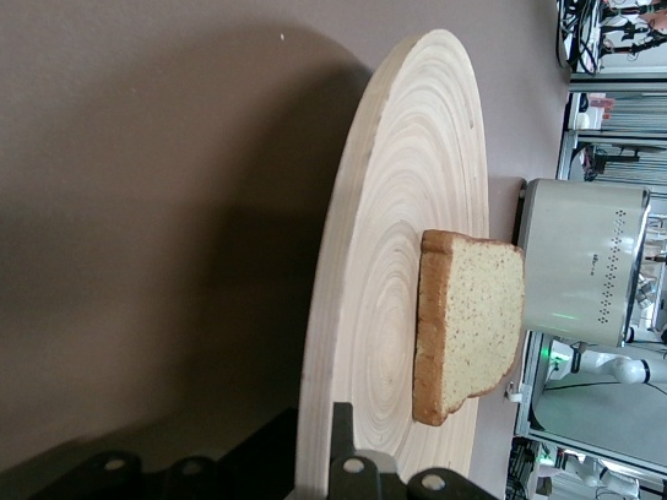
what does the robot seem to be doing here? it seems to be handling a round wooden plate with its gripper.
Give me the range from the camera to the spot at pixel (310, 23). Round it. By my estimate, the spot at pixel (310, 23) is 19 centimetres from the camera.
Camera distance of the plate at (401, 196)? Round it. The plate at (401, 196) lies at roughly 19 centimetres from the camera.
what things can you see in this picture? there's a slice of bread on a round wooden plate, a pale toaster-like appliance, a black gripper, and some robot arms and cables in the background.
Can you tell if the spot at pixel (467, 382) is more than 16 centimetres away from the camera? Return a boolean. True
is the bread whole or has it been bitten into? whole, no bites
